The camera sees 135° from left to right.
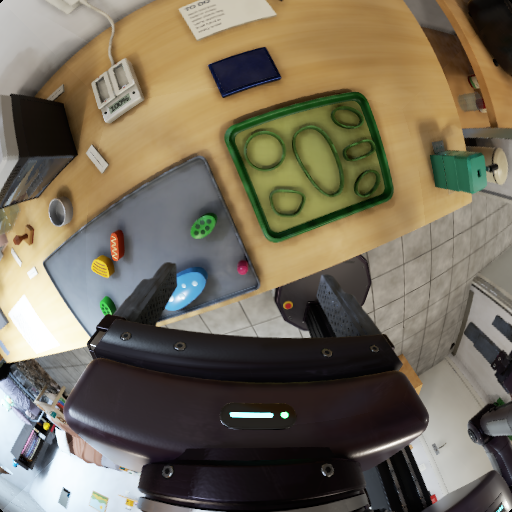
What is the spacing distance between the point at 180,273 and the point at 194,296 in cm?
4.8

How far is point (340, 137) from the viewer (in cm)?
29.7

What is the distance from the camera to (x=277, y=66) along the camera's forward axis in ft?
0.839

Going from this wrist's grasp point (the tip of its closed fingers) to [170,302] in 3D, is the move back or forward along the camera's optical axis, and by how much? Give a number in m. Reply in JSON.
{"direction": "forward", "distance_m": 0.214}

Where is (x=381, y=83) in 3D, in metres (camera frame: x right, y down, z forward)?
(0.229, -0.315, 0.259)

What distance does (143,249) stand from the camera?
0.361 m

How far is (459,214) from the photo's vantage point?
1145 mm

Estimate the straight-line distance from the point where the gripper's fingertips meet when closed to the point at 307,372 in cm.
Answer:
10.7

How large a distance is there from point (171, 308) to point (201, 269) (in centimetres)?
10.1

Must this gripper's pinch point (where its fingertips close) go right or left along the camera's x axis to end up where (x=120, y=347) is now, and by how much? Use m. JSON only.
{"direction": "left", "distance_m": 0.040}

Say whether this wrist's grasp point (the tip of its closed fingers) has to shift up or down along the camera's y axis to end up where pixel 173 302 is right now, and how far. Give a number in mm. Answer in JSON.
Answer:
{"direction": "down", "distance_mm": 68}

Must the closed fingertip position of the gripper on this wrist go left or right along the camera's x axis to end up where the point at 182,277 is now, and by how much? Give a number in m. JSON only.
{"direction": "left", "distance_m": 0.121}

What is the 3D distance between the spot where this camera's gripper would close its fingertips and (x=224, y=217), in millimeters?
205

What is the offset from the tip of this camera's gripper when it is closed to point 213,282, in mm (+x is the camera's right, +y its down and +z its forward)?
(-72, 30, 227)

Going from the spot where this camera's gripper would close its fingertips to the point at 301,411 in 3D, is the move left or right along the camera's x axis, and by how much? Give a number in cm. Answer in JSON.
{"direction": "right", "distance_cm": 1.7}

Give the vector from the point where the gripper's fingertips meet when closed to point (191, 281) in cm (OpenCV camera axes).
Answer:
(-10.6, 2.5, 19.9)

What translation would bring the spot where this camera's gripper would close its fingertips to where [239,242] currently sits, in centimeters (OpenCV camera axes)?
(-2.2, -4.1, 19.8)

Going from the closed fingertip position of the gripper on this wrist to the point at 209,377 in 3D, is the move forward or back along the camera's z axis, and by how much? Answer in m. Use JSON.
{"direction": "back", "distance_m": 0.106}

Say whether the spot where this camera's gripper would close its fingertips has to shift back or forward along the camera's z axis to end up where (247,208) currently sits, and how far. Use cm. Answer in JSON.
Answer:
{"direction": "forward", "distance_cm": 18.4}

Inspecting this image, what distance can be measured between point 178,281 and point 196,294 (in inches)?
1.56
